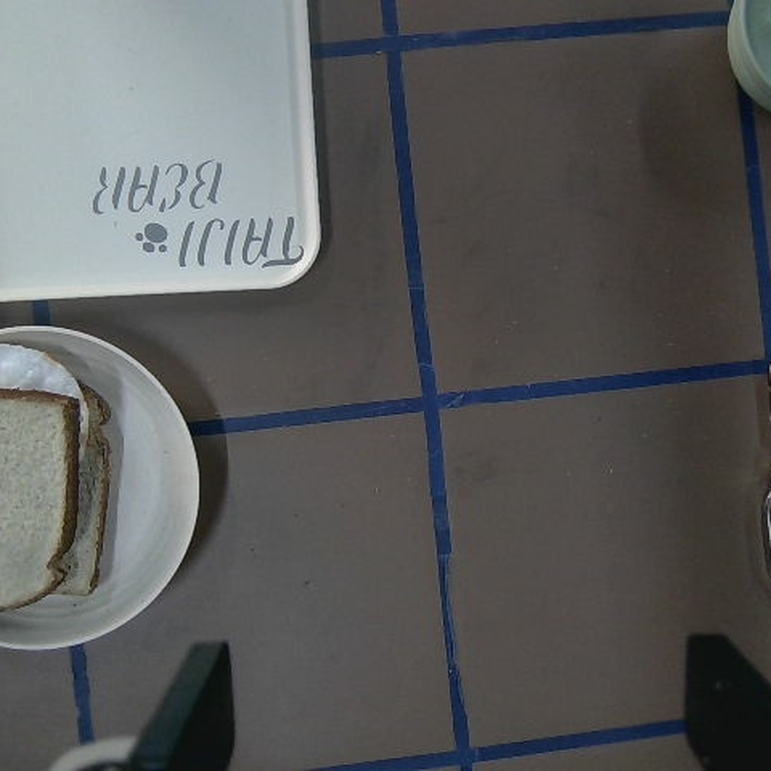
- Figure out the distance from the fingertips to the plate at (158,484). Reply in plain English.
- roughly 14.3 inches
